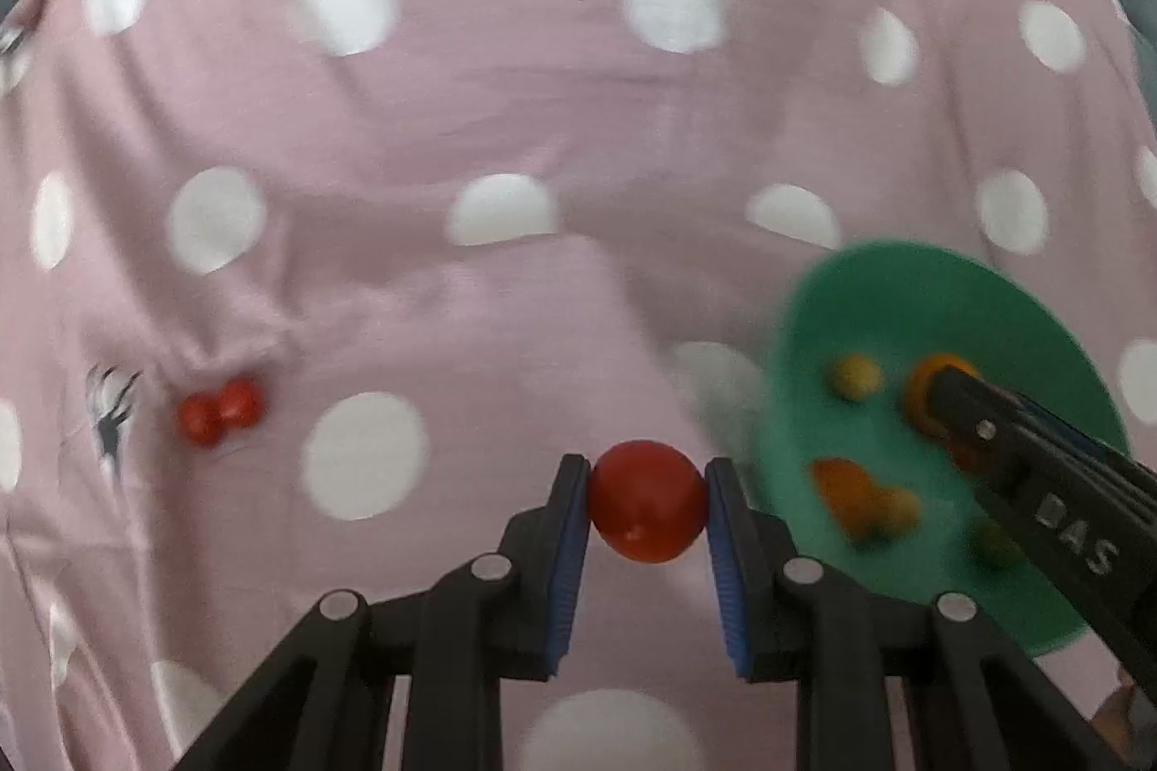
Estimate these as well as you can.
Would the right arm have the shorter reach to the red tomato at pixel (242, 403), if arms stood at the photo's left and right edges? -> no
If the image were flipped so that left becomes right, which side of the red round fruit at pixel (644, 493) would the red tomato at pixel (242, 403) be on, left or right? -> right
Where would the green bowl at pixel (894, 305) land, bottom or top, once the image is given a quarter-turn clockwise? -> bottom
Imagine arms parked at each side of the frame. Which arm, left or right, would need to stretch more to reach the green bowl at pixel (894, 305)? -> left
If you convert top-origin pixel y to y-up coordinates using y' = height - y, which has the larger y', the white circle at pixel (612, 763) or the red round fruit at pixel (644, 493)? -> the red round fruit
